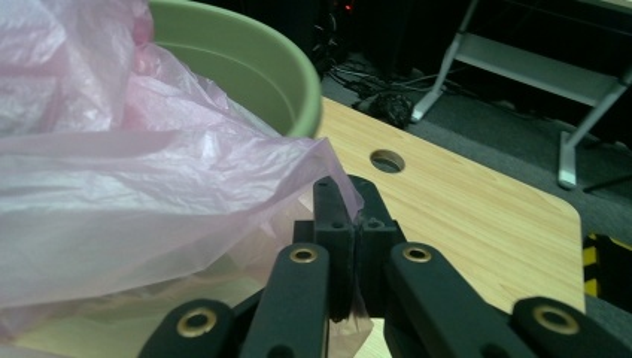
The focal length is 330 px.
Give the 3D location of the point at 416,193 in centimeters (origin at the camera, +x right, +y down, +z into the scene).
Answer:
(12.7, 1.8, 40.7)

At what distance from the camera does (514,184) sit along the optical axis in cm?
44.5

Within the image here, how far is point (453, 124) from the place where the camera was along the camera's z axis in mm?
1710

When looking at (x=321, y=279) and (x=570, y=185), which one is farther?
(x=570, y=185)

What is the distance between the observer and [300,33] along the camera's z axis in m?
1.659

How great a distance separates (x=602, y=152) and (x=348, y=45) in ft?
5.000

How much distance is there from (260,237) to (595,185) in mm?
1859

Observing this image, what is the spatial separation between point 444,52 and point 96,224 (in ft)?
6.654

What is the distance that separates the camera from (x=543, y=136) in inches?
68.52

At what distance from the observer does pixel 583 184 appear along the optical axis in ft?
4.886

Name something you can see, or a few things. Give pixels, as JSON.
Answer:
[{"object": "film", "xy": [224, 185]}]

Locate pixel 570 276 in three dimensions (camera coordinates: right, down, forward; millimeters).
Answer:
(274, 105, 346)

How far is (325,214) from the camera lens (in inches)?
3.31

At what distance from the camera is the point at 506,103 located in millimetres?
1891

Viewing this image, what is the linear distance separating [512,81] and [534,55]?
0.820 feet

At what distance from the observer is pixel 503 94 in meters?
1.896

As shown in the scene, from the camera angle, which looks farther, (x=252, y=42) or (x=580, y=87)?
(x=580, y=87)

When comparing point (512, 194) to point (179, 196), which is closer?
point (179, 196)
